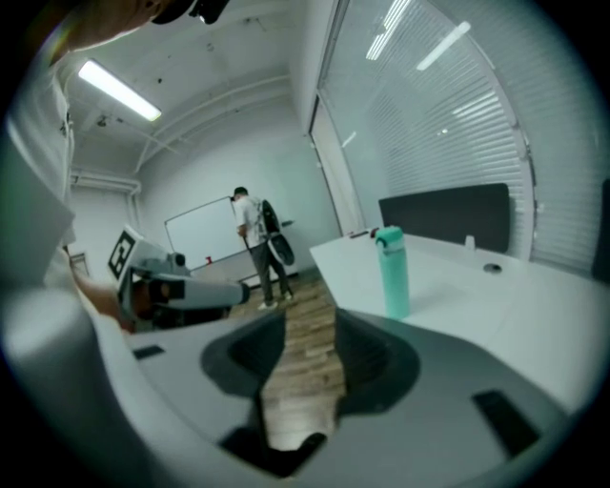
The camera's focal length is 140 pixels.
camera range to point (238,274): 101.7 in
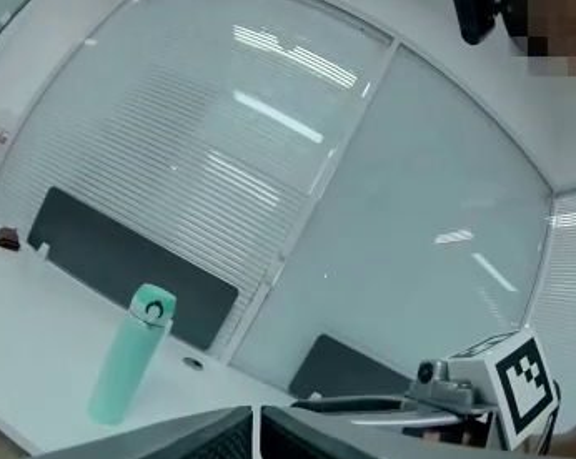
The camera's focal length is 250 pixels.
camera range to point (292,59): 39.8 in
